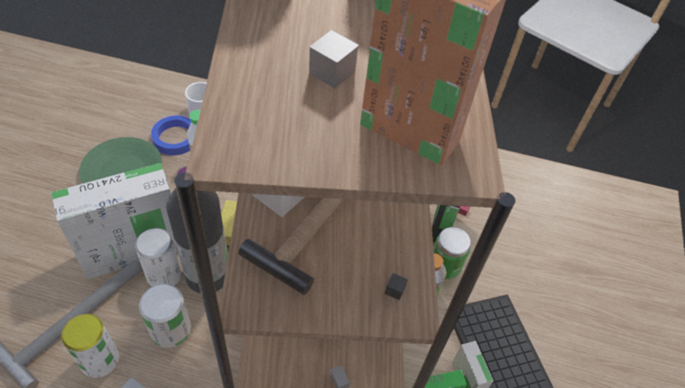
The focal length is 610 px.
[request] I want to know how far the can at (x=158, y=257) is from pixel (x=426, y=241). [m] Reply in plain English.
[reply] I'd say 0.49 metres.
[request] Work out how far the box at (x=472, y=366) is from pixel (x=474, y=339). [m] Reply in plain English.
[reply] They're about 0.10 metres apart.
[request] Tell me how far it is between the hammer at (x=290, y=249) and pixel (x=383, y=185). [m] Reply in plain English.
[reply] Close to 0.32 metres.
[request] How far from the camera would you say the jar at (x=452, y=250) is? [m] Reply in plain English.
[reply] I'd estimate 1.16 metres.
[request] What's the depth of the can at (x=158, y=257) in this frame? [m] Reply in plain English.
[reply] Maybe 1.08 metres.
